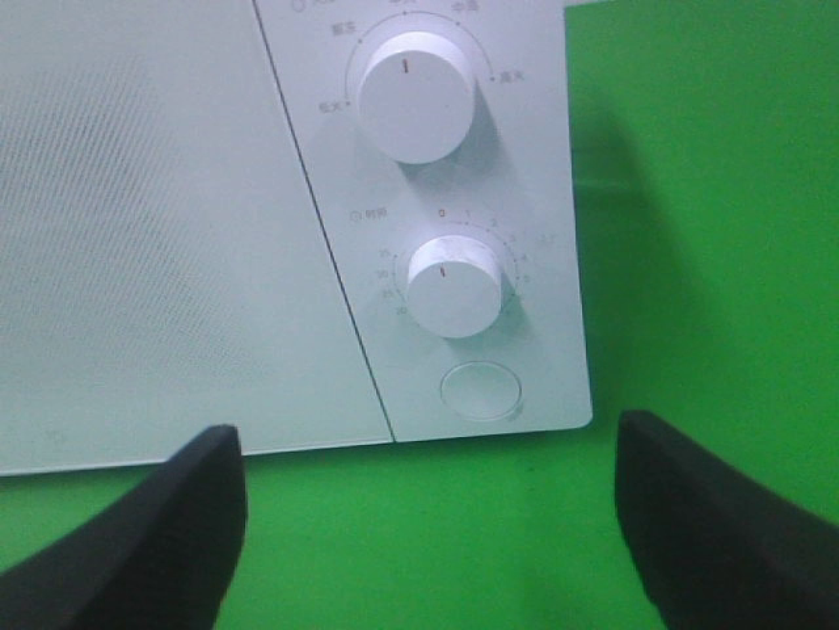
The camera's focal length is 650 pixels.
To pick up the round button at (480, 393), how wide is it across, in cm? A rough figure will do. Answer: 3
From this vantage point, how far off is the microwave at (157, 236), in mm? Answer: 249
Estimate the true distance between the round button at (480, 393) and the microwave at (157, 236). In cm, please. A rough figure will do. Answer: 15
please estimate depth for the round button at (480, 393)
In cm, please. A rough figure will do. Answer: 29
